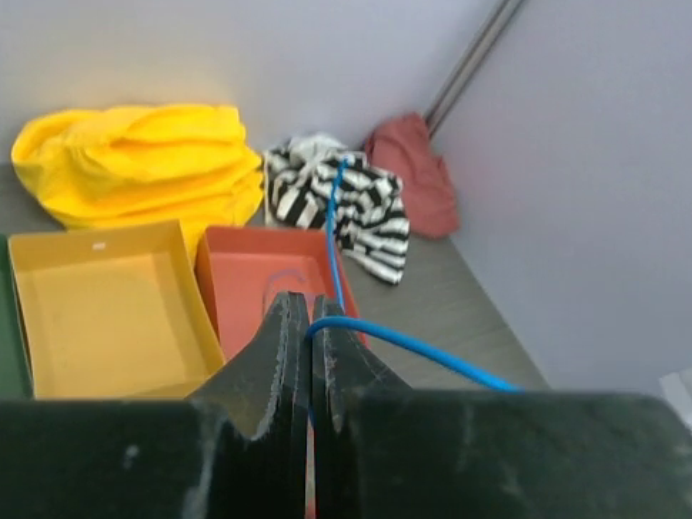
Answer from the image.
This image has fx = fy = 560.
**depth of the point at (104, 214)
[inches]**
Depth: 26.2 inches.

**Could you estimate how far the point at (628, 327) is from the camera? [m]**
The camera is 0.798 metres from the point at (628, 327).

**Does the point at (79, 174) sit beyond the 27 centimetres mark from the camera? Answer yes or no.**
Yes.

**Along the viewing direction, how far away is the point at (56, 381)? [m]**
The point at (56, 381) sits about 0.562 metres away.

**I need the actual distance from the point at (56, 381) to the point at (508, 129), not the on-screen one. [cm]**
About 74.2 centimetres, straight-line.

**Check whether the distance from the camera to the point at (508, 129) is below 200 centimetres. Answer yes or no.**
Yes.

